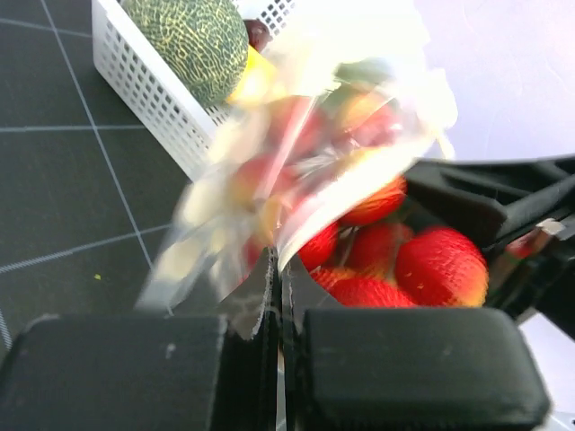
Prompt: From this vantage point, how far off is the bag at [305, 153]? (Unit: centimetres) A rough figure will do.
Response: 14

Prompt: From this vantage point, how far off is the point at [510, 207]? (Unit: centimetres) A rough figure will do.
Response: 14

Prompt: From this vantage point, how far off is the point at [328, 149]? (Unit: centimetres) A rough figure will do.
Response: 14

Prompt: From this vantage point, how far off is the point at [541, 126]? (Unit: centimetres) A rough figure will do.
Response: 52

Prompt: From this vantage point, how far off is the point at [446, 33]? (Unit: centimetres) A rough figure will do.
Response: 57

